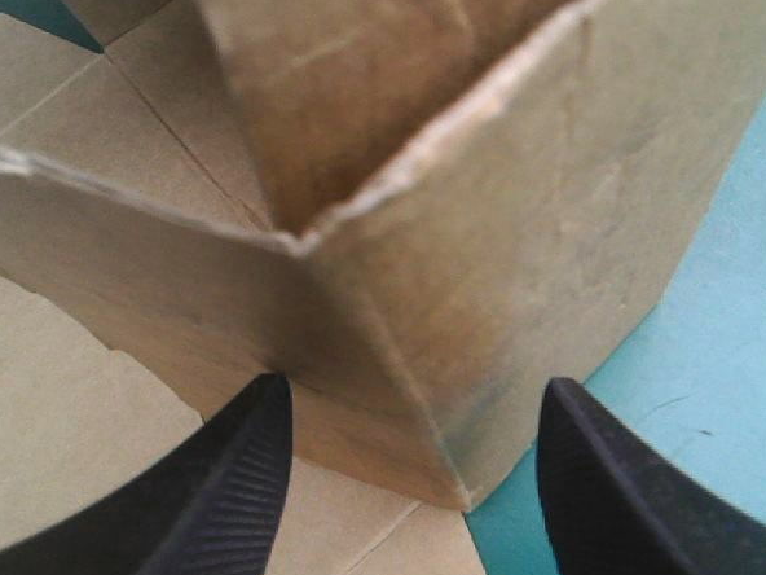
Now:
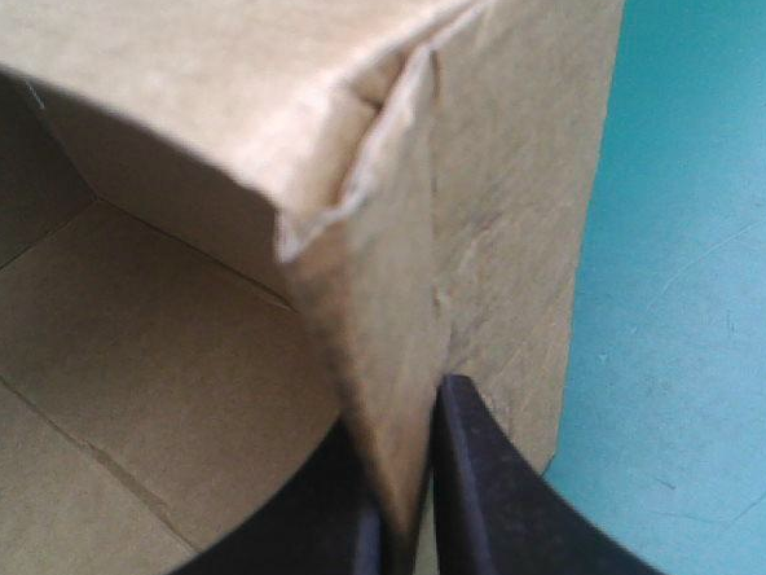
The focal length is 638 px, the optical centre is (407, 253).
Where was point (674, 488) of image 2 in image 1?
[760, 292]
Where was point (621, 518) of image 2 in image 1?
[706, 314]
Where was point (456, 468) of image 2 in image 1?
on the gripper
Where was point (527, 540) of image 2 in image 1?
on the gripper
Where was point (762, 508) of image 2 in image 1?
out of view
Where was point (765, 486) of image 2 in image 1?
out of view
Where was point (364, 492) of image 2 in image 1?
on the gripper
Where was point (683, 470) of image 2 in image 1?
out of view
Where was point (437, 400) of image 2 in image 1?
on the gripper
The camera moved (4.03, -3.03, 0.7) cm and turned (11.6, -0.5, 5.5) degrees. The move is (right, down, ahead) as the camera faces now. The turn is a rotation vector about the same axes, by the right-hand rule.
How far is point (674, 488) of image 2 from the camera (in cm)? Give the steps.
Match in image 1: (760, 292)
Lens distortion: small
With the camera's turn undone = (760, 292) rotated by (-11.6, 0.5, -5.5) degrees = (786, 389)
Disparity in x = 786 - 674 = 112 px
Pixels from centre = 786 - 407 = 379 px
Depth = (focal length * move right - pixels from centre * move ahead) / disparity = (638 * 4.03 - 379 * 0.7) / 112 = (2571.14 - 265.3) / 112 = 2305.84 / 112 = 20.6 cm
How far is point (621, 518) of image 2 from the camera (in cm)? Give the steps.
Match in image 1: (706, 314)
Lens distortion: small
With the camera's turn undone = (706, 314) rotated by (-11.6, 0.5, -5.5) degrees = (735, 418)
Disparity in x = 735 - 621 = 114 px
Pixels from centre = 735 - 407 = 328 px
Depth = (focal length * move right - pixels from centre * move ahead) / disparity = (638 * 4.03 - 328 * 0.7) / 114 = (2571.14 - 229.6) / 114 = 2341.54 / 114 = 20.5 cm
